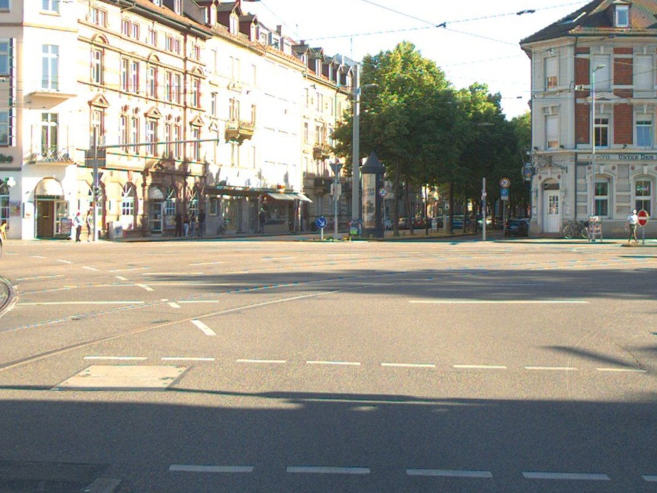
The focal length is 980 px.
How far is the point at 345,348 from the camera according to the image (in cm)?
1025

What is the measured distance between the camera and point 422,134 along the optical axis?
67.2 meters

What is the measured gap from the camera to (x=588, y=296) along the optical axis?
16682 mm

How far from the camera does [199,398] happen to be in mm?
7524

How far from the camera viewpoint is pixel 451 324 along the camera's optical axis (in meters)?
12.4

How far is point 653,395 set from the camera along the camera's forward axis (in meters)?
8.08

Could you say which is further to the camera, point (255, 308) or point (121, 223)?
point (121, 223)

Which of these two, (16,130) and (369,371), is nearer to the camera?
(369,371)

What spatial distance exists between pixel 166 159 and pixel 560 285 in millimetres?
53668

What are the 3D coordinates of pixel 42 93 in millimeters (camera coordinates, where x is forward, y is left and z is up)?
(55714, 16160, 8290)

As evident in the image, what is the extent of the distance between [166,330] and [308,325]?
1.75m

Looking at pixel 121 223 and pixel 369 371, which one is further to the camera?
pixel 121 223

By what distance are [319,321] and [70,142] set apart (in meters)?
47.9

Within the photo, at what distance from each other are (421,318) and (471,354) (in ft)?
10.5

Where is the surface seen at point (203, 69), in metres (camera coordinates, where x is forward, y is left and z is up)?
(74.51, 9.48, 12.89)

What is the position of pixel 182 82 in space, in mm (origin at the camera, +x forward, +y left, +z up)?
(71660, 10706, 11460)

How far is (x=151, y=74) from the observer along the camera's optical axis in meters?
67.5

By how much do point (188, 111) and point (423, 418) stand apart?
220ft

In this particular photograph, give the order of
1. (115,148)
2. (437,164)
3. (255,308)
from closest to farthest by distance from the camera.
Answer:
(255,308)
(115,148)
(437,164)

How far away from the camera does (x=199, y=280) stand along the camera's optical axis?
1886cm

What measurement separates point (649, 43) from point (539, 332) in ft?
158

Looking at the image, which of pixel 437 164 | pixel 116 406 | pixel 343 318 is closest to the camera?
pixel 116 406

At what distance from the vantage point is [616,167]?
183 feet
